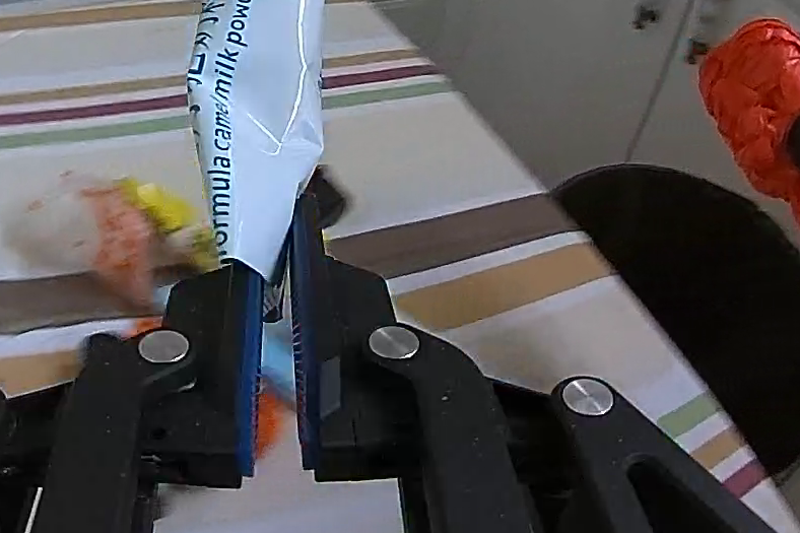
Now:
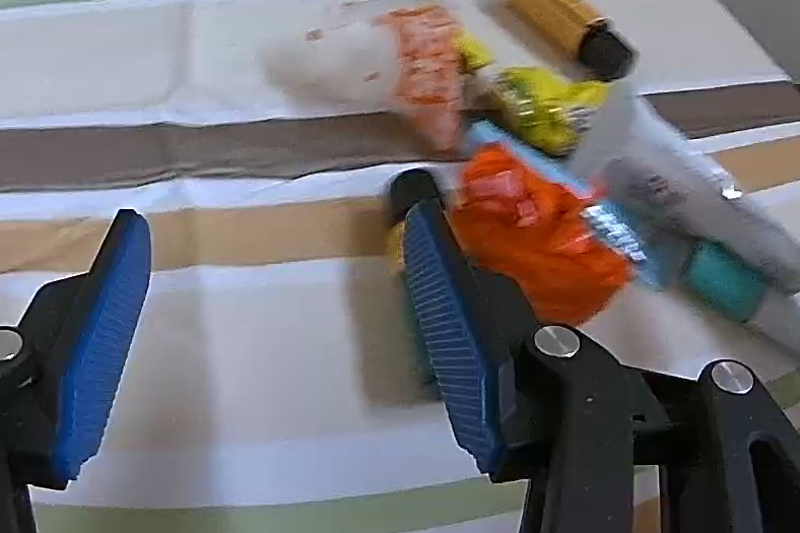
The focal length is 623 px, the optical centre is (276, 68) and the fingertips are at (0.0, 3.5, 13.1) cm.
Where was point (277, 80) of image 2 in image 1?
[11, 243]
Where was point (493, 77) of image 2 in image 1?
[186, 239]
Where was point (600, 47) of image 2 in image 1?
[312, 194]
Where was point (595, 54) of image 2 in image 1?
[306, 202]
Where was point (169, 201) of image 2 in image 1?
out of view
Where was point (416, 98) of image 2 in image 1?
[112, 265]
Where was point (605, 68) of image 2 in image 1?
[313, 218]
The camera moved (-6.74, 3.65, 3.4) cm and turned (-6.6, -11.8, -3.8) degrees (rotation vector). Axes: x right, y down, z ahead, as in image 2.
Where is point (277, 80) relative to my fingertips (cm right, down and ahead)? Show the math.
Match in image 1: (11, 243)
Lens distortion: too large to triangulate
Estimated depth ~ 25.2 cm
Right of the camera = (x - centre x) * depth / focal length = (277 - 276) * 25.2 / 623 = 0.0 cm
Down from the camera = (y - centre y) * depth / focal length = (80 - 68) * 25.2 / 623 = 0.5 cm
Offset = (right, down, depth) - fingertips = (0.0, 0.5, 25.2) - (0.0, 3.5, 13.1) = (0.0, -3.0, 12.1) cm
Would the fingertips close on that exact spot? no
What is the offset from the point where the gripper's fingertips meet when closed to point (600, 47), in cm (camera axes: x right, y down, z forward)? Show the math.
Match in image 1: (312, 194)
Lens distortion: too large to triangulate
Estimated depth ~ 24.1 cm
Right of the camera ~ 13.9 cm
Down from the camera ~ -0.9 cm
Offset = (right, down, depth) - fingertips = (13.9, -0.9, 24.1) - (0.0, 3.5, 13.1) = (13.9, -4.4, 11.0) cm
Would the fingertips close on that exact spot? no
